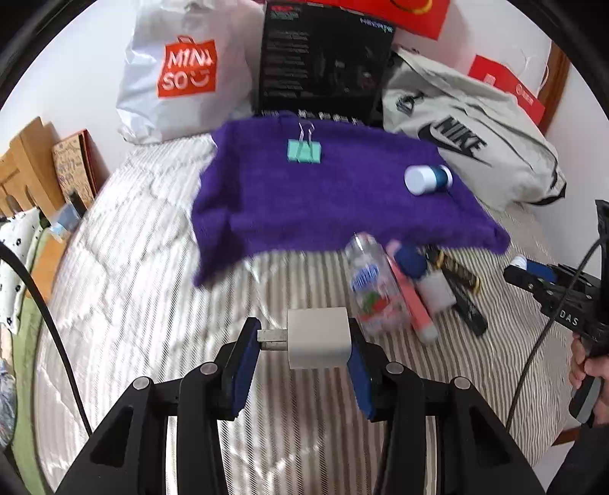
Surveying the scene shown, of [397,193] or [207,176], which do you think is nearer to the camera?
[207,176]

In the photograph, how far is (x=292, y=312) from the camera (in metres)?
0.10

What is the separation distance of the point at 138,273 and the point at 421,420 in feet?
0.74

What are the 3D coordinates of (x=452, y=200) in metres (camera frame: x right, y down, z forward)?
(0.221, -0.094, 0.281)

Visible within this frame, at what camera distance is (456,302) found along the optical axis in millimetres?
186

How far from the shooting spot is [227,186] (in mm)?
214

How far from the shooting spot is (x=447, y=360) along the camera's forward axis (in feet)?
0.53

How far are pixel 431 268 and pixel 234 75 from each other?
14.50 inches

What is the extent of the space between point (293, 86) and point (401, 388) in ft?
1.37

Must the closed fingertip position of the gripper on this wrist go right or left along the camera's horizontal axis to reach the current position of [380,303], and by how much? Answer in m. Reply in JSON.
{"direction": "right", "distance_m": 0.056}

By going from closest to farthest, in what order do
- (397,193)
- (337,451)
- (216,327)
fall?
1. (337,451)
2. (216,327)
3. (397,193)

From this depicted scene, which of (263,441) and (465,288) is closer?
(263,441)

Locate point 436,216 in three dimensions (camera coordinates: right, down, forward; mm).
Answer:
(172, -61, 257)

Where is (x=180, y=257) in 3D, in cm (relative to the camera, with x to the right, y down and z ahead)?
(-10.9, -0.7, 19.2)

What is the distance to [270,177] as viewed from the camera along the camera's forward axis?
10.05 inches

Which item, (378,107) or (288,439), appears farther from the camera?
(378,107)

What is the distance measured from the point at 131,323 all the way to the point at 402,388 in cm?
19.5

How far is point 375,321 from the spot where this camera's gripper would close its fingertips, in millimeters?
60

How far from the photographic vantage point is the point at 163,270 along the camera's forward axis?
0.18m

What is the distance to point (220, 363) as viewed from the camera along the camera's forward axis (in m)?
0.08

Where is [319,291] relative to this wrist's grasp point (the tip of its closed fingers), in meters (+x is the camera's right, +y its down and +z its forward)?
(0.016, -0.013, 0.059)

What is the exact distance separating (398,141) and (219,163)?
0.28 m

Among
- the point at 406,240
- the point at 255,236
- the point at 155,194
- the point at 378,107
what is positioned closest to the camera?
the point at 255,236

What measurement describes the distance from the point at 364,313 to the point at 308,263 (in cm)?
6.6

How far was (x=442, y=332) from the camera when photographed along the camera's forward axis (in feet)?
0.58

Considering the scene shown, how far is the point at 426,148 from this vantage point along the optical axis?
1.033ft

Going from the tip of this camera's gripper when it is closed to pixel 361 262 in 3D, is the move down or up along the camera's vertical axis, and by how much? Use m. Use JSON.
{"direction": "up", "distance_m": 0.036}
